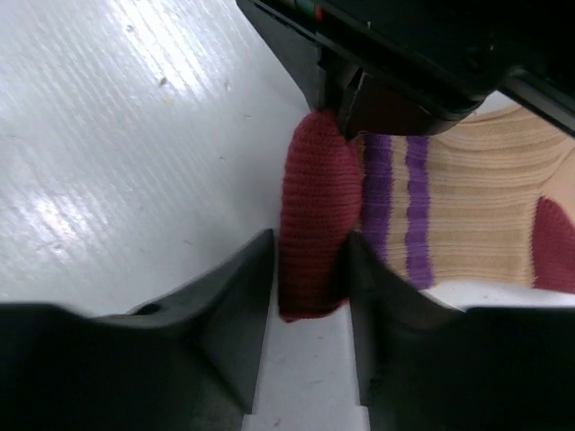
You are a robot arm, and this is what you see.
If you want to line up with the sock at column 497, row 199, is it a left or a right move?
right
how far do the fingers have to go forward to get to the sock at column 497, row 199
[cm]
~3.3 cm
